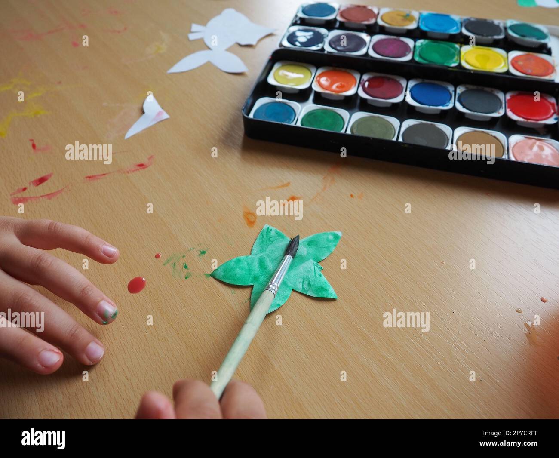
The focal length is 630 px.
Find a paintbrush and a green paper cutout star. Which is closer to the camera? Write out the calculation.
Paintbrush: pixel (253, 322), depth ≈ 28.5 cm
Green paper cutout star: pixel (272, 259), depth ≈ 32.6 cm
Comparison: 28.5 < 32.6
Closer to the camera: paintbrush
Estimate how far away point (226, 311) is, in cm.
30.9
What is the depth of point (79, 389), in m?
0.285
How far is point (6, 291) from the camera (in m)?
0.295
